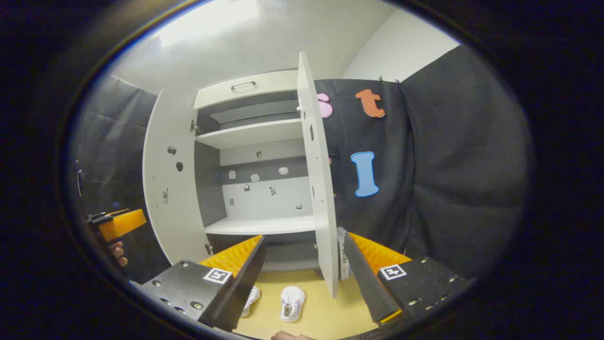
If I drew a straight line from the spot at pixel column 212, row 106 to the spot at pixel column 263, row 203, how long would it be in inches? 24.7
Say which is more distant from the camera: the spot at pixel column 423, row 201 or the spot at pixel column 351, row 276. spot at pixel column 423, row 201
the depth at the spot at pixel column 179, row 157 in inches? 16.3
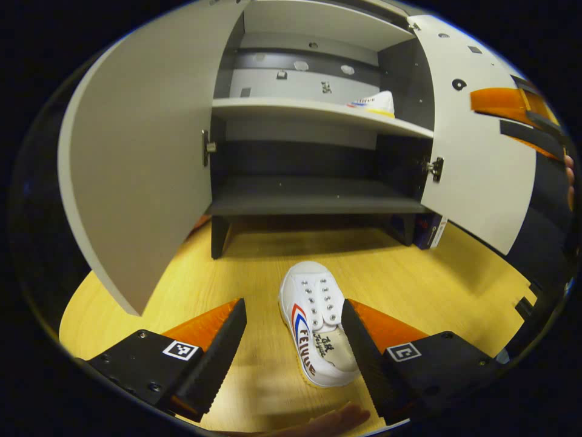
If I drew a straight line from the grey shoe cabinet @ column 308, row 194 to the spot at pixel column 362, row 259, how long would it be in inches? 7.6
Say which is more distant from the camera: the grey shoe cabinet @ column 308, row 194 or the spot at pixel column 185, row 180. grey shoe cabinet @ column 308, row 194
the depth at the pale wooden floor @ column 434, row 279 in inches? 12.0
